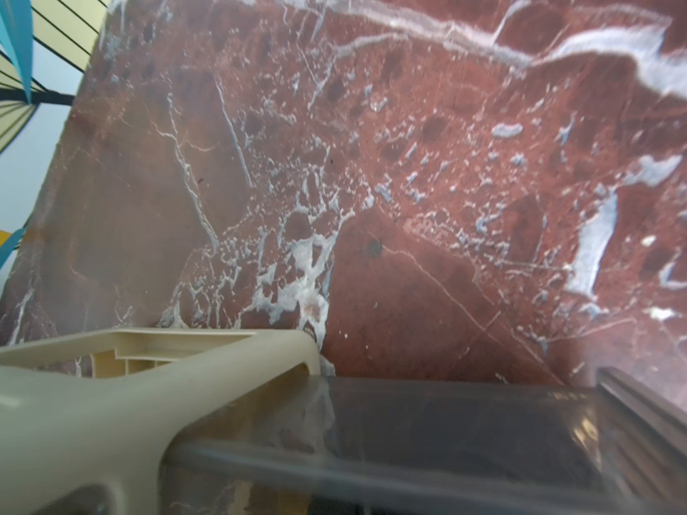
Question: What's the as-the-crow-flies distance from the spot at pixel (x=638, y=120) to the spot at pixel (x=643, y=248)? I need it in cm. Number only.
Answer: 4.0

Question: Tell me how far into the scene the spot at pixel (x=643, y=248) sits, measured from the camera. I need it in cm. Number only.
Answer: 9.1

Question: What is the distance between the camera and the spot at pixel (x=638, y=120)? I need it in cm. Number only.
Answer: 9.1

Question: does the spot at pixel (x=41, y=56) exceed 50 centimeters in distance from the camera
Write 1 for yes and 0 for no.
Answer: 0

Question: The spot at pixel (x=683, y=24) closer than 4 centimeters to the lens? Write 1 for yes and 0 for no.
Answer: 0

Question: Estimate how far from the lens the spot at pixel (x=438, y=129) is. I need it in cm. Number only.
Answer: 11.9

